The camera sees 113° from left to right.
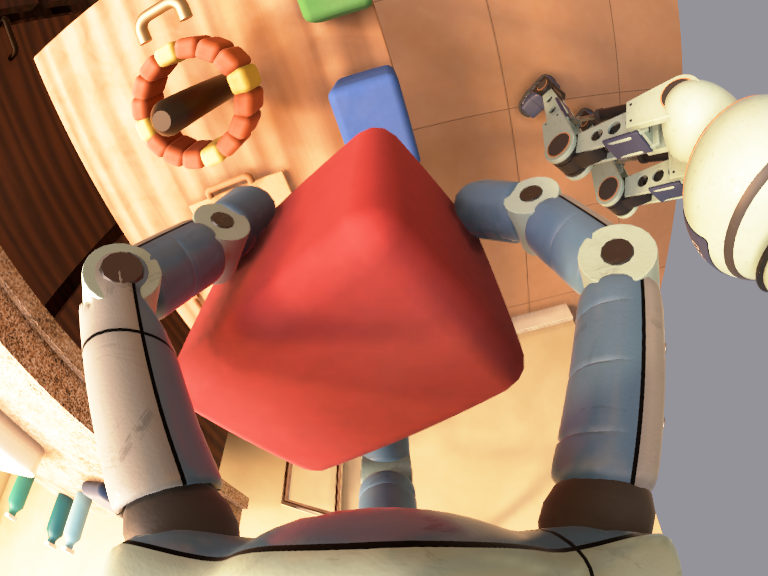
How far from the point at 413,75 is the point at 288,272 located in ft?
3.794

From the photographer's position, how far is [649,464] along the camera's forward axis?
0.141ft

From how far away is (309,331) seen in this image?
0.073m

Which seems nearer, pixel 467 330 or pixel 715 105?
pixel 467 330

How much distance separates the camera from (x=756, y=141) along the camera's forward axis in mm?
325

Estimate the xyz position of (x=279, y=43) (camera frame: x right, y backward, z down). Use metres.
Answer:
(-0.102, -0.320, -0.240)

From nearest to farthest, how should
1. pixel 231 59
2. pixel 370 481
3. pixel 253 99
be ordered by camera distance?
pixel 370 481 < pixel 231 59 < pixel 253 99

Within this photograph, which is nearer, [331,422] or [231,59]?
[331,422]

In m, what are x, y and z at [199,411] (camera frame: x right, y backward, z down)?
(-0.049, -0.092, 0.033)

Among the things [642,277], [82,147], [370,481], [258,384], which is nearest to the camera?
[642,277]

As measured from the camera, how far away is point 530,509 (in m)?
1.024

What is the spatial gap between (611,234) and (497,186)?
41mm

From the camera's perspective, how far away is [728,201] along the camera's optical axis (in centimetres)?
38.6

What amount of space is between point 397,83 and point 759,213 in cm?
51.7

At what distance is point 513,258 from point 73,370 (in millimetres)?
1450

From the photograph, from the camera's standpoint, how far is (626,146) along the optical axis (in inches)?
25.59

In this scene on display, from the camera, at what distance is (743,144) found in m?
0.343

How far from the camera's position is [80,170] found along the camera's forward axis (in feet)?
2.424

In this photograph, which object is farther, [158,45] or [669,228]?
[669,228]

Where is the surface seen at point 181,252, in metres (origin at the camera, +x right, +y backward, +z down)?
(-0.046, -0.079, -0.008)

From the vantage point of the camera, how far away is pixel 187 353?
0.088m

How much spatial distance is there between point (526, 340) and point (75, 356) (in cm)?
154.8

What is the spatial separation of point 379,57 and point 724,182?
0.490 meters
